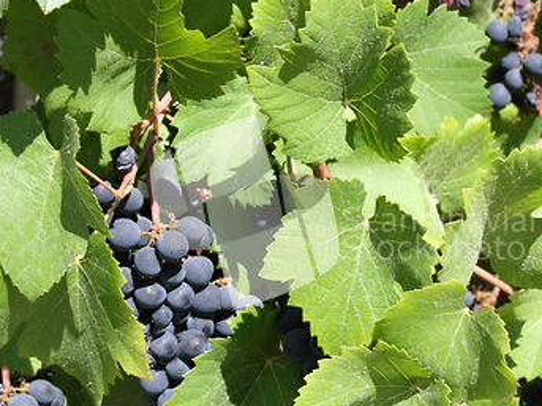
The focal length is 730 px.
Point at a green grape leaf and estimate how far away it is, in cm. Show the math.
Pixel: (35, 203)
Endpoints: (8, 114), (51, 285)
Span in pixels = √((51 − 8)² + (285 − 114)²) = 176 px
Actual span ≈ 8.7 cm
Depth = focal length × actual span / span in pixels = 730 × 8.7 / 176 = 36.1 cm
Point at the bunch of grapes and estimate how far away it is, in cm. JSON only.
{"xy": [169, 289], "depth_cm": 40.0}
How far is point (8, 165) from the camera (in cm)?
36.5
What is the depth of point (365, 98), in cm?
36.2
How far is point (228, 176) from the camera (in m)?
0.39
